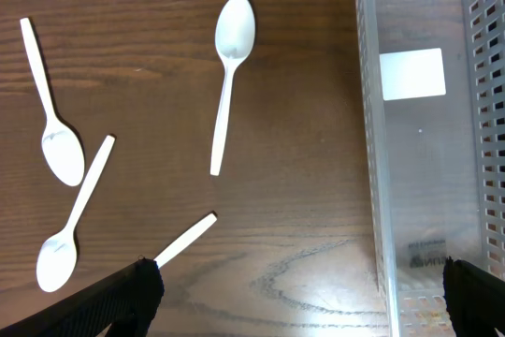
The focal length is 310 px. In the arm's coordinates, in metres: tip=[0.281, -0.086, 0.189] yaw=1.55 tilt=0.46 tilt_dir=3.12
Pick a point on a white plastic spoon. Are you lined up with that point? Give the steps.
White plastic spoon: at (56, 261)
Spot straight below the gripper: (297, 205)
Gap right in the image ≈ -0.238 m
Gap up in the image ≈ -0.059 m
Image right, in the arm's axes = (cos(yaw), sin(yaw)) = (cos(1.55), sin(1.55)) = (0.021, 1.000)
Image up, in the arm's axes = (-sin(yaw), cos(yaw)) = (-1.000, 0.021)
Move = gap right × image right + gap up × image up = -0.238 × (0.021, 1.000) + (-0.059) × (-1.000, 0.021) = (0.054, -0.239) m
Target = tip + move = (0.281, -0.086) + (0.054, -0.239) = (0.335, -0.325) m
Distance to move = √(0.054² + (-0.239)²) = 0.245 m
Lined up (within 0.02 m)? 0.245 ≥ 0.02, so no
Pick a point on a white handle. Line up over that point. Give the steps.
White handle: at (201, 226)
Spot straight below the gripper: (297, 205)
Gap right in the image ≈ -0.094 m
Gap up in the image ≈ -0.021 m
Image right, in the arm's axes = (cos(yaw), sin(yaw)) = (cos(1.55), sin(1.55)) = (0.021, 1.000)
Image up, in the arm's axes = (-sin(yaw), cos(yaw)) = (-1.000, 0.021)
Move = gap right × image right + gap up × image up = -0.094 × (0.021, 1.000) + (-0.021) × (-1.000, 0.021) = (0.019, -0.094) m
Target = tip + move = (0.281, -0.086) + (0.019, -0.094) = (0.300, -0.180) m
Distance to move = √(0.019² + (-0.094)²) = 0.096 m
Lined up to begin with (within 0.02 m)? 0.096 ≥ 0.02, so no
